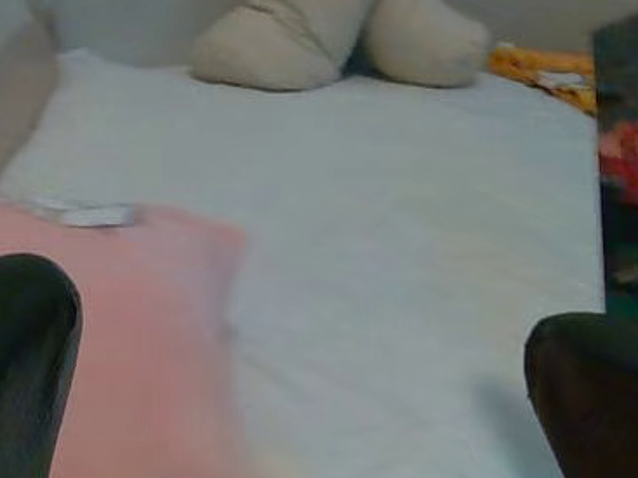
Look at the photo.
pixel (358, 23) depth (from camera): 110.4 cm.
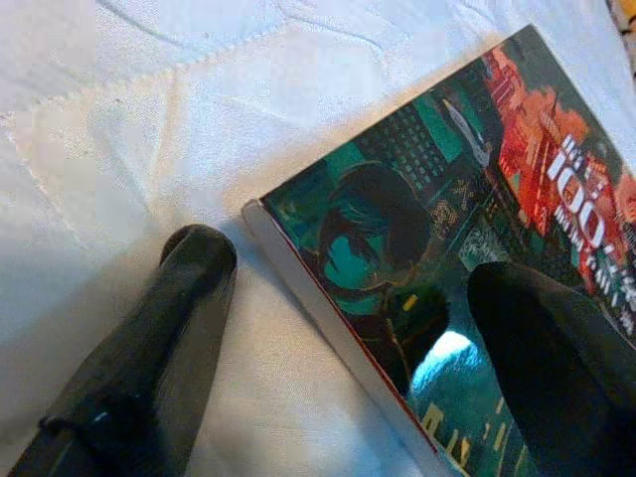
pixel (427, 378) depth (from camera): 9.7 cm.
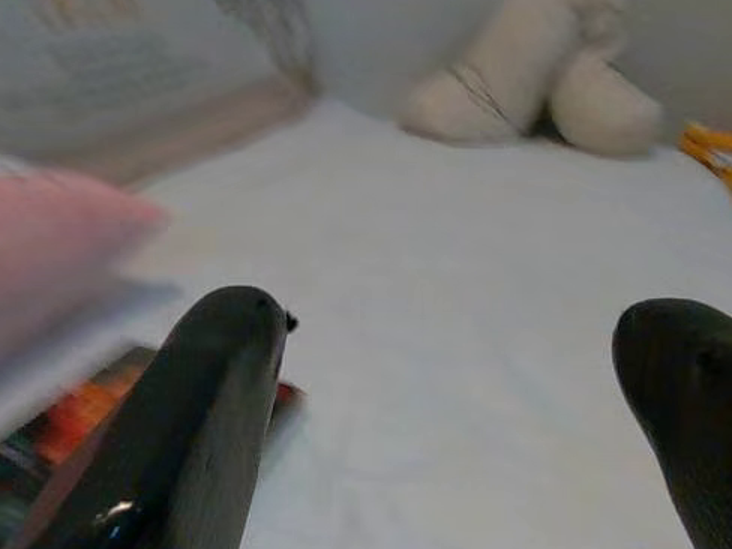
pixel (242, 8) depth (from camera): 106.1 cm.
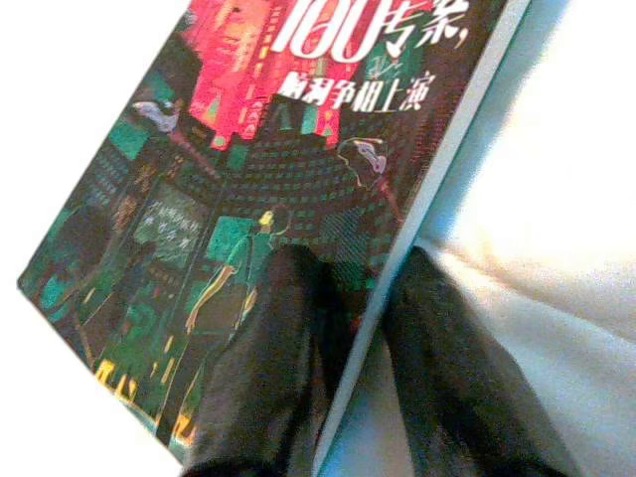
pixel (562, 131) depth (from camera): 8.7 cm.
